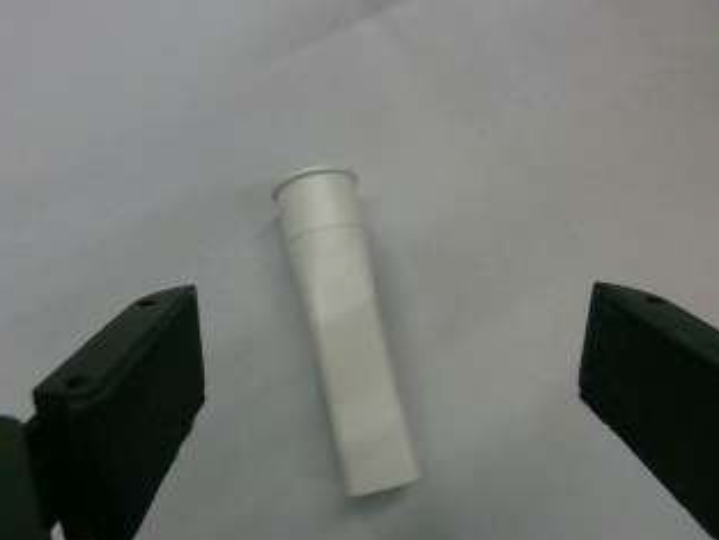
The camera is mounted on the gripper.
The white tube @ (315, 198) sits 0.14 metres from the camera.
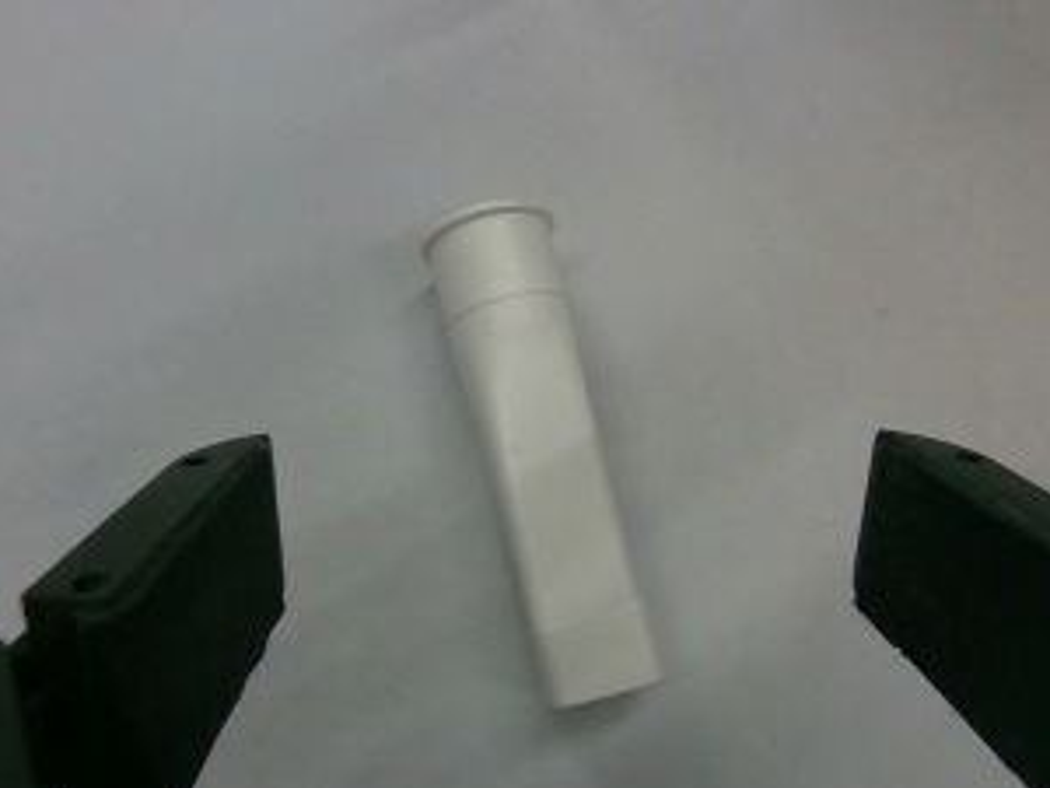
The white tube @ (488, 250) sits 0.14 metres from the camera.
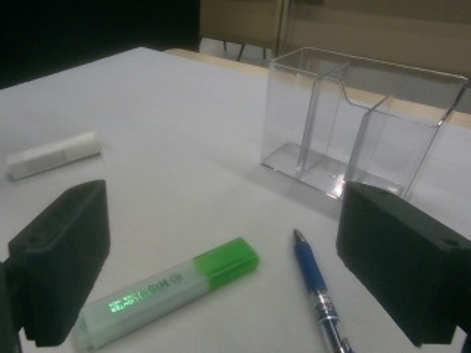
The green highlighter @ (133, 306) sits 0.18 metres from the camera.
